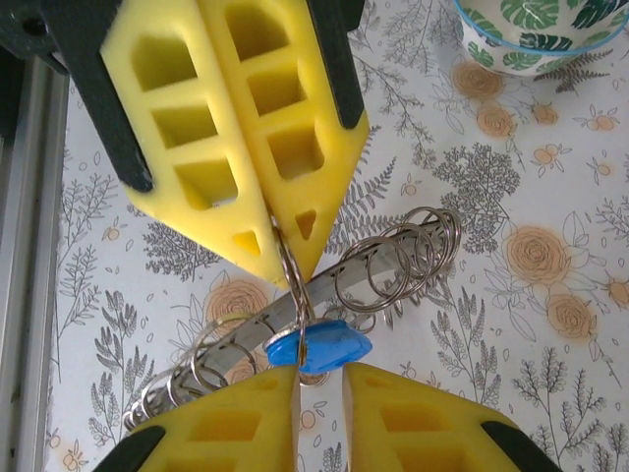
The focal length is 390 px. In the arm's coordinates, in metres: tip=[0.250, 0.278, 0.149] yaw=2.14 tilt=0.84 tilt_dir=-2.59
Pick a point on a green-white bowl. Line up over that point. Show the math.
Green-white bowl: at (536, 34)
Where the gripper would land: (315, 391)
Error right in the image ≈ 0.181 m
Error up in the image ≈ 0.261 m
Image right, in the arm's axes = (cos(yaw), sin(yaw)) = (cos(2.14), sin(2.14)) = (-0.539, 0.842)
Image up, in the arm's axes = (-sin(yaw), cos(yaw)) = (-0.842, -0.539)
Move = error right * image right + error up * image up = 0.181 * (-0.539, 0.842) + 0.261 * (-0.842, -0.539) = (-0.317, 0.012) m
New position = tip + move = (0.250, 0.278) + (-0.317, 0.012) = (-0.067, 0.290) m
Length of the move = sqrt((-0.317)^2 + 0.012^2) = 0.317 m
Lined up before moving (within 0.02 m)? 0.317 >= 0.02, so no
